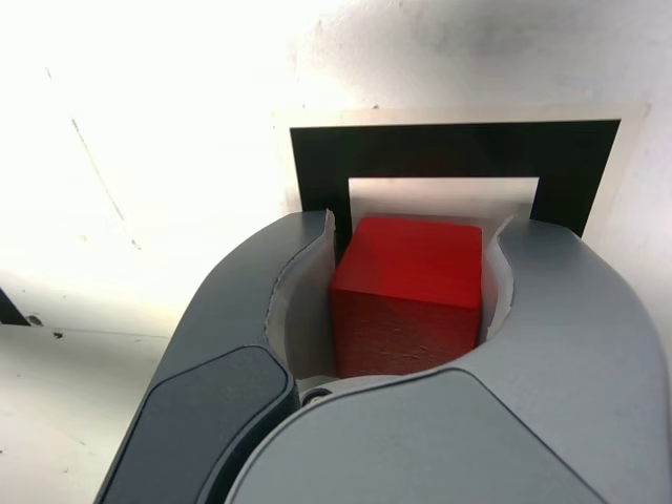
(1) How far from the camera would you say pixel <438, 348> is, in cm? No need to be exact.
Solution: 12cm.
(2) Give me the depth of pixel <544, 339>. Give it in cm. No need to be exact.
Solution: 7cm.
(3) What's the distance between pixel <544, 339> and pixel <156, 330>, in cm? No need to be exact.
Solution: 19cm.
(4) Distance from camera: which is greater, pixel <62, 442> or pixel <156, 330>?
Solution: Pixel <62, 442>.
